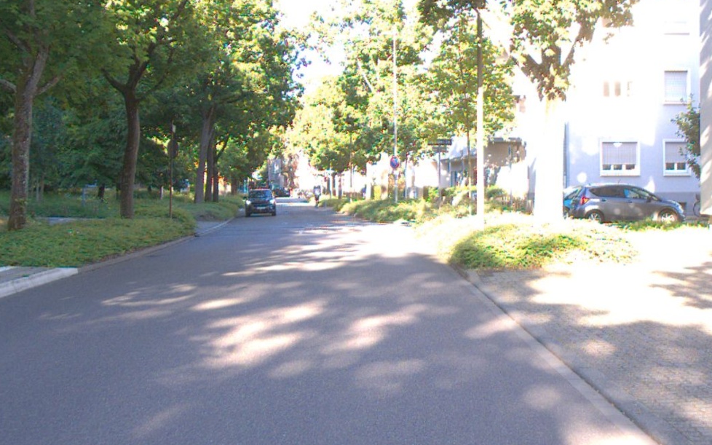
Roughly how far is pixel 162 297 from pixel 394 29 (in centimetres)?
5055

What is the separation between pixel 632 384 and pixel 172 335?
4.91 meters

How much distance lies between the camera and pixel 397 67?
67752mm

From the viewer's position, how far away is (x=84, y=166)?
6321cm

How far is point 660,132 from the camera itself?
2090 inches

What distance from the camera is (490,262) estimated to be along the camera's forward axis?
20103mm

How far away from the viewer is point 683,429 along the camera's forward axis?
7262mm

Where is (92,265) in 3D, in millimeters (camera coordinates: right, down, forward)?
(-5085, 786, 23003)

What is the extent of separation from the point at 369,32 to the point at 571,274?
167ft

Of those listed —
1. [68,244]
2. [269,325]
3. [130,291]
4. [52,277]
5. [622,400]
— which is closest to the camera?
[622,400]

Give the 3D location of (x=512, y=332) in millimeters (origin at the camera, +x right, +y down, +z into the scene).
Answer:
(1635, 1093, 12234)

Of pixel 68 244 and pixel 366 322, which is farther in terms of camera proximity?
pixel 68 244

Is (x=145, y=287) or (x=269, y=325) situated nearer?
(x=269, y=325)

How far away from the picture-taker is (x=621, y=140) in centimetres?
5323

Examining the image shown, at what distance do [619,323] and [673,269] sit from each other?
662 cm

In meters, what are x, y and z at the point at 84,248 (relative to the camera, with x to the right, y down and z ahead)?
(-5.35, 0.49, 23.43)

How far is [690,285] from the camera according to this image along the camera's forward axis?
16237mm

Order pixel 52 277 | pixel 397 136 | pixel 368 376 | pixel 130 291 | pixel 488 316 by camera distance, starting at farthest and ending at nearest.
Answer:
1. pixel 397 136
2. pixel 52 277
3. pixel 130 291
4. pixel 488 316
5. pixel 368 376

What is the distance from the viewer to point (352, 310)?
14163mm

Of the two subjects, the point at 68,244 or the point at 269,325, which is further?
the point at 68,244

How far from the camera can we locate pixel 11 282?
17.7 m

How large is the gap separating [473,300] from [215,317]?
378cm

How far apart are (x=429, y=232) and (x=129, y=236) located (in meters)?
8.51
